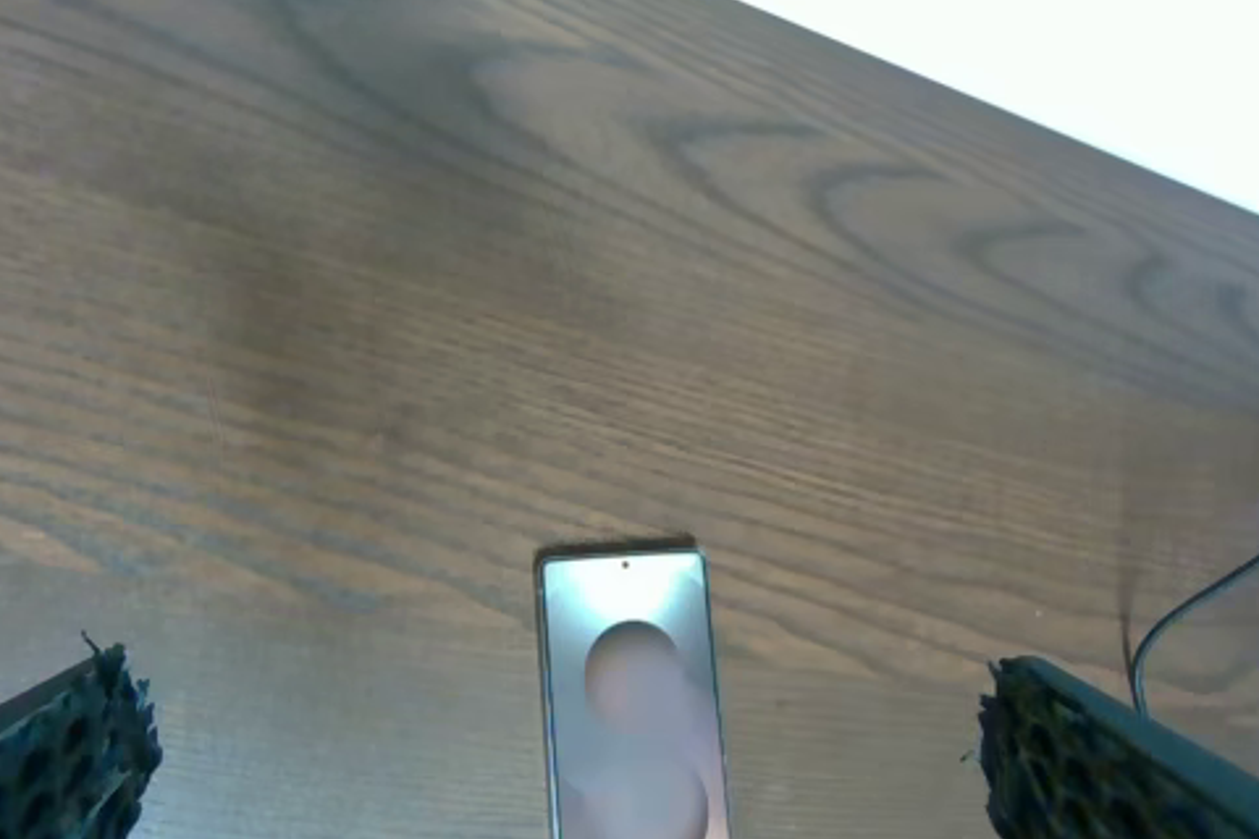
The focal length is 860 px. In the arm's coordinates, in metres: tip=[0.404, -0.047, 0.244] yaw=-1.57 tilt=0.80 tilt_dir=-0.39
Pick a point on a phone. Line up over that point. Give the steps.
Phone: pixel (633, 724)
Where the gripper would land: (301, 660)
Gap right in the picture: about 0.133 m
Gap up in the picture: about -0.025 m
Picture right, in the arm's axes = (cos(yaw), sin(yaw)) = (cos(-1.57), sin(-1.57)) = (0.001, -1.000)
Picture up, in the arm's axes = (-sin(yaw), cos(yaw)) = (1.000, 0.001)
Move = gap right * picture right + gap up * picture up = 0.133 * (0.001, -1.000) + (-0.025) * (1.000, 0.001) = (-0.025, -0.133) m
Goal = tip + move = (0.404, -0.047) + (-0.025, -0.133) = (0.379, -0.180) m
Distance to move = sqrt((-0.025)^2 + (-0.133)^2) = 0.135 m
Lined up before the move (within 0.02 m)? 0.135 >= 0.02, so no
